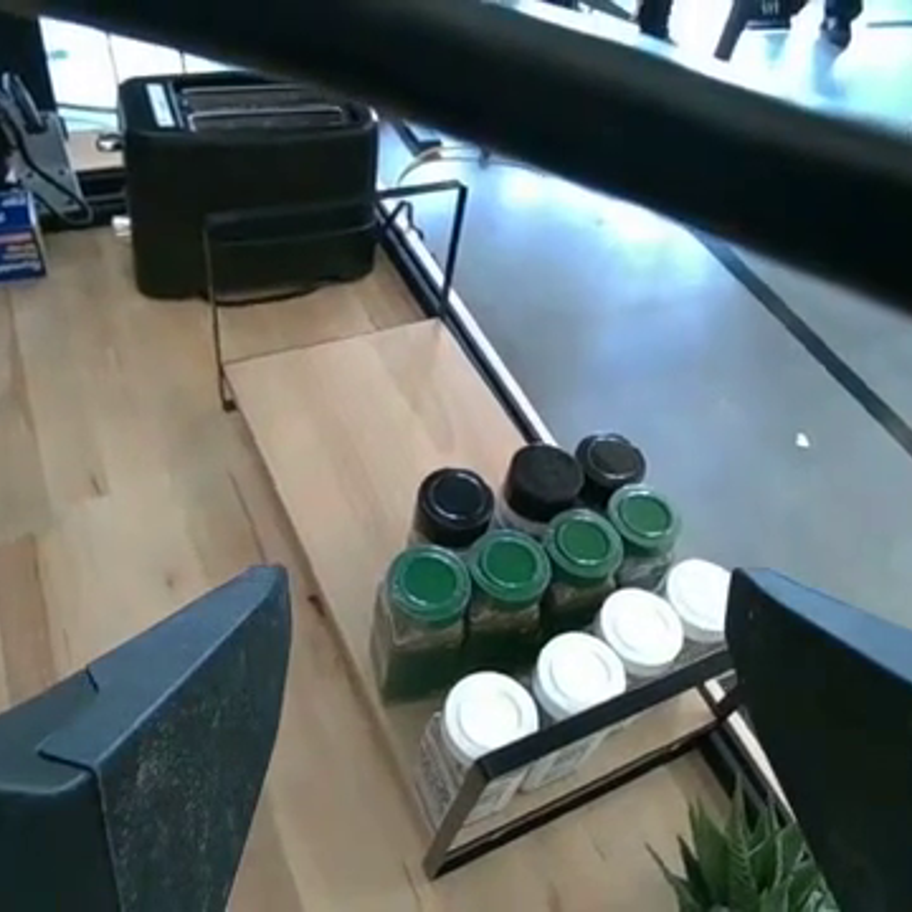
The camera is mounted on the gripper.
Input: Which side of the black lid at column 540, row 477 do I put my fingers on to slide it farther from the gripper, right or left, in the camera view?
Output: left
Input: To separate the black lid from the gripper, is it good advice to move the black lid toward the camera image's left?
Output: no
